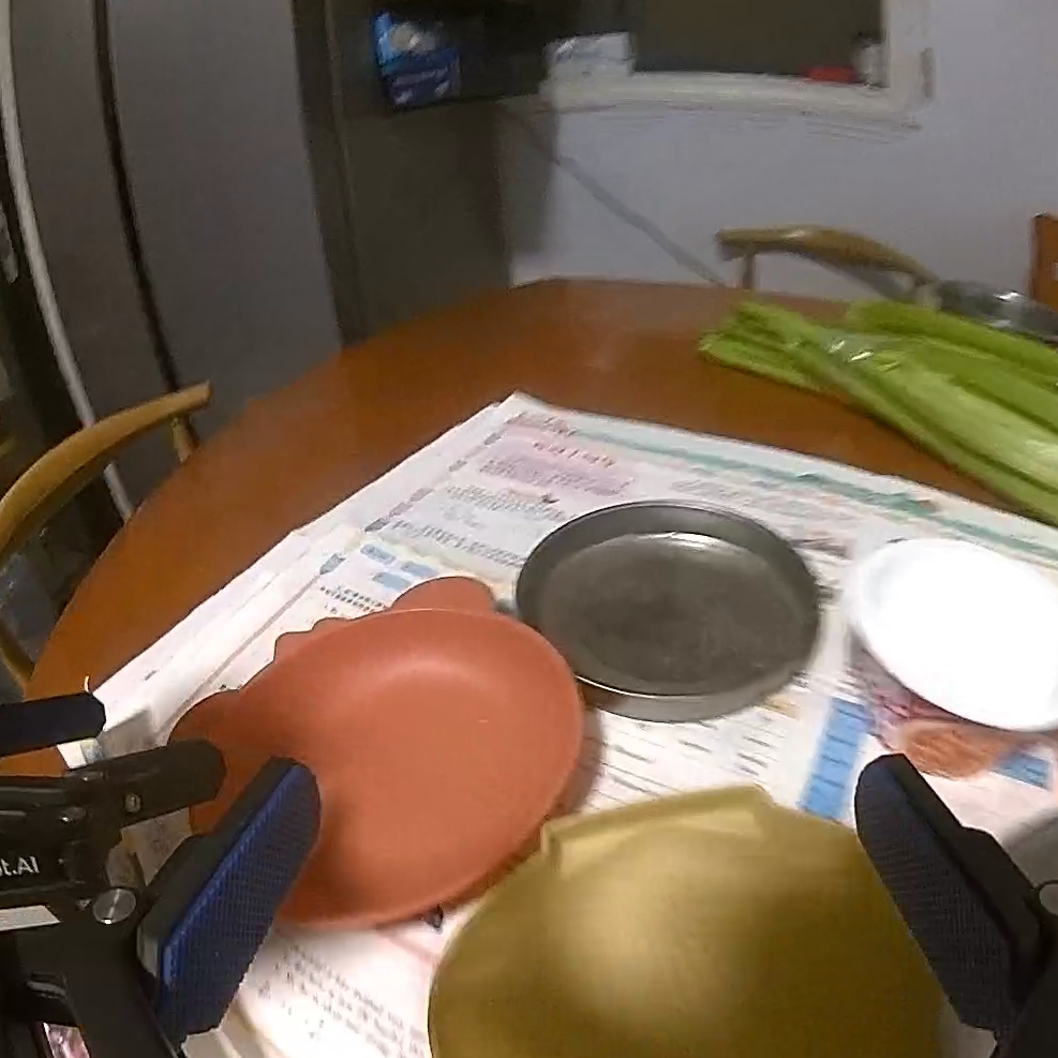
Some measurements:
the steel pan width, estimated - 14.0 cm
farther object (the steel pan | the yellow plate) - The steel pan
the dark fridge range from camera - 75.3 cm
